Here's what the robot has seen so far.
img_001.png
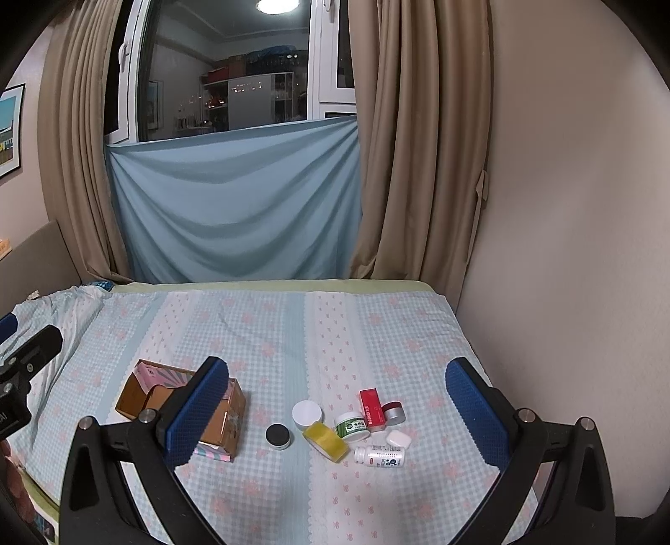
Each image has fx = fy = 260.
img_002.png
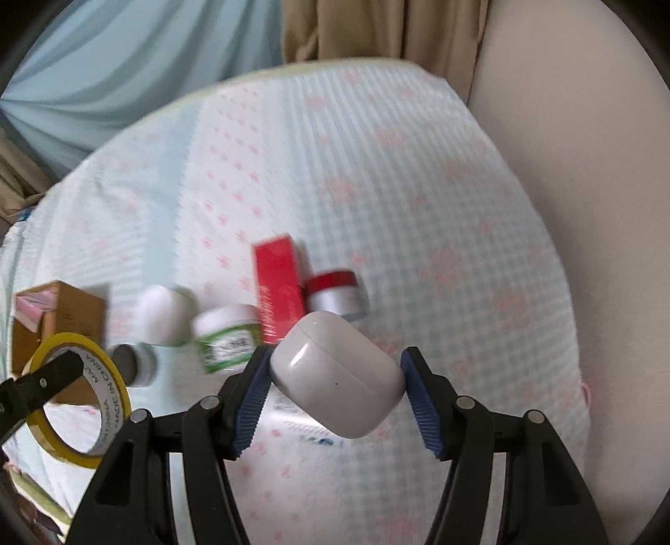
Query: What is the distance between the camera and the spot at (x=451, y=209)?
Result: 287 millimetres
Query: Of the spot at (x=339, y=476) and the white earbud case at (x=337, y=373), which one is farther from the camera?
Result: the spot at (x=339, y=476)
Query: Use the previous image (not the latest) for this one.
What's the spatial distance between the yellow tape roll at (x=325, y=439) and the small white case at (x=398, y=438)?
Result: 186 millimetres
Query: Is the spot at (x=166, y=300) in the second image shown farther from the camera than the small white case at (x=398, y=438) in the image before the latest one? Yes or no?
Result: no
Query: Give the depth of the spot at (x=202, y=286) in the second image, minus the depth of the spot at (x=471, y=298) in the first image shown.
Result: -757 millimetres
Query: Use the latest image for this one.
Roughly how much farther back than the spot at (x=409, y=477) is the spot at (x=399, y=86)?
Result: 175 millimetres
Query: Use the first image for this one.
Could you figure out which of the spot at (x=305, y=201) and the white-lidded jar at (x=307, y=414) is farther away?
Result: the spot at (x=305, y=201)
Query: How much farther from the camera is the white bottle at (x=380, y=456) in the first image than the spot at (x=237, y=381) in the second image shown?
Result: 363 millimetres
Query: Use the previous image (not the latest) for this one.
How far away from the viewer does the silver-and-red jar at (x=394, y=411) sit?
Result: 542 millimetres
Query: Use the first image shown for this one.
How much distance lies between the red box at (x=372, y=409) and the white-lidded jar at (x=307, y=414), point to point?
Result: 152 millimetres
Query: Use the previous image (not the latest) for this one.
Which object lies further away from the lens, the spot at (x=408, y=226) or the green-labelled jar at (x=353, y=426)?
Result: the spot at (x=408, y=226)
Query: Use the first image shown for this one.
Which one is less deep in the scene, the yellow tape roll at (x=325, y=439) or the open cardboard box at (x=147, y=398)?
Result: the yellow tape roll
